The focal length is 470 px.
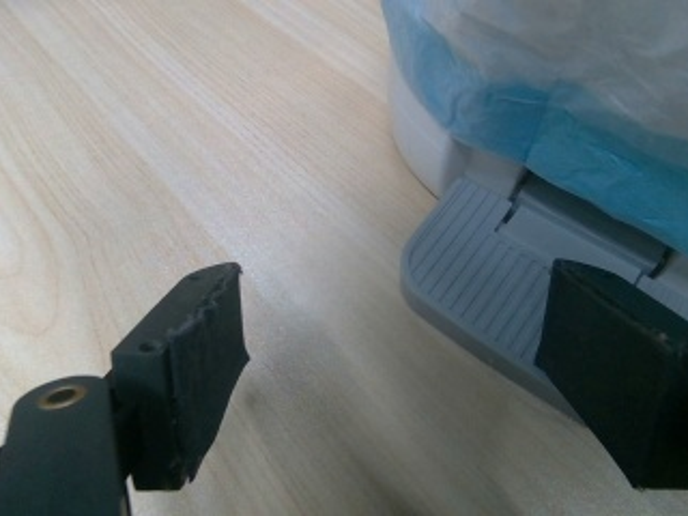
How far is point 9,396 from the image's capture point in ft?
0.357

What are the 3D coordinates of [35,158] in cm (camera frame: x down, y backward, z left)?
(-3.2, -15.1, 10.0)

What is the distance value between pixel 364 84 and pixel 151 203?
0.089 metres

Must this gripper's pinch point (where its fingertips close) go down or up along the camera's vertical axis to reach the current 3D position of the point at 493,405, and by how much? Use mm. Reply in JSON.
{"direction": "down", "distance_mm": 29}

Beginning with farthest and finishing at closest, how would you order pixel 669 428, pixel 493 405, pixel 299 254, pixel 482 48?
1. pixel 299 254
2. pixel 493 405
3. pixel 482 48
4. pixel 669 428

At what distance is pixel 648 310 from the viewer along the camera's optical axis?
7.1 cm

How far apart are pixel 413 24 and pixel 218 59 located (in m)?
0.108

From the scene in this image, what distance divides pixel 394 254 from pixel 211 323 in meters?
0.069

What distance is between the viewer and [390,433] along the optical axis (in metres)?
0.107

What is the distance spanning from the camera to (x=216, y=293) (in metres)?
0.080

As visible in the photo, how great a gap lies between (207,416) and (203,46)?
0.162 m

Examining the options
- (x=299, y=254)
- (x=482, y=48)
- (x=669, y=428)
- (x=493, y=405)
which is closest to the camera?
(x=669, y=428)

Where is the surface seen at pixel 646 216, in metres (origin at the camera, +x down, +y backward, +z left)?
(-0.009, -0.095, -0.063)

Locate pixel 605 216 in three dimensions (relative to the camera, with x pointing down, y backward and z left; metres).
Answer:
(-0.009, -0.095, -0.054)

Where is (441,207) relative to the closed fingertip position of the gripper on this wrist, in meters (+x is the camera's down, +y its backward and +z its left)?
(-0.019, -0.002, -0.014)

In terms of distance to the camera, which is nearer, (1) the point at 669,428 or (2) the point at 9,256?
(1) the point at 669,428

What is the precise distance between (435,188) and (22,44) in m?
0.173

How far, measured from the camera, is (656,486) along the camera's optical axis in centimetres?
6.7

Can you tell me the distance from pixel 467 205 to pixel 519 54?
4.3cm

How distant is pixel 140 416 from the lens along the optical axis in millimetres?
64

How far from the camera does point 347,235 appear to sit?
0.137 meters

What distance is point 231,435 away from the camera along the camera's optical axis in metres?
0.105

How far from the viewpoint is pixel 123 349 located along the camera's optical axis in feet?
0.207

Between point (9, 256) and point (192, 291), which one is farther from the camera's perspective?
point (9, 256)

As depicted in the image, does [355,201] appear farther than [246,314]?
Yes

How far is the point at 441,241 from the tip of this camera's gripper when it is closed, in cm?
1.8

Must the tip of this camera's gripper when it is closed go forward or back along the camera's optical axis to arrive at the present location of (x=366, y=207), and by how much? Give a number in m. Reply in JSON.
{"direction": "forward", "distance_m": 0.031}
